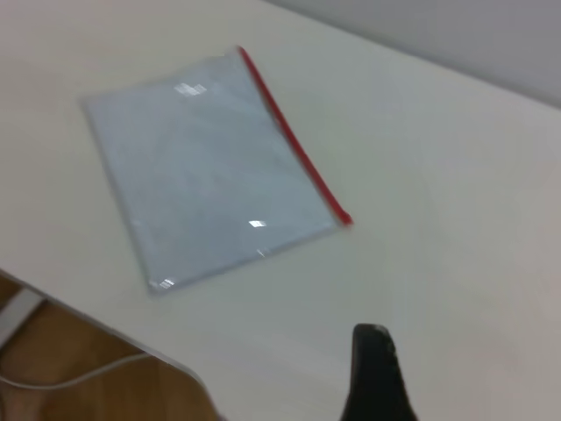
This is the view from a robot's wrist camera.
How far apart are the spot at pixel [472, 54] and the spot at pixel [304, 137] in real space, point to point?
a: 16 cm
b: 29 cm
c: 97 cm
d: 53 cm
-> b
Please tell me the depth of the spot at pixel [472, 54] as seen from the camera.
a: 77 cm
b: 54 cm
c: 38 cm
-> a
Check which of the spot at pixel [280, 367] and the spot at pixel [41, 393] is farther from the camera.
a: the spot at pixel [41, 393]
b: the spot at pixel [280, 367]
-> a
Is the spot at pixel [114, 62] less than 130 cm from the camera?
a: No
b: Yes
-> b
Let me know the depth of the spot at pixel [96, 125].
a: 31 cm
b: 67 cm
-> b
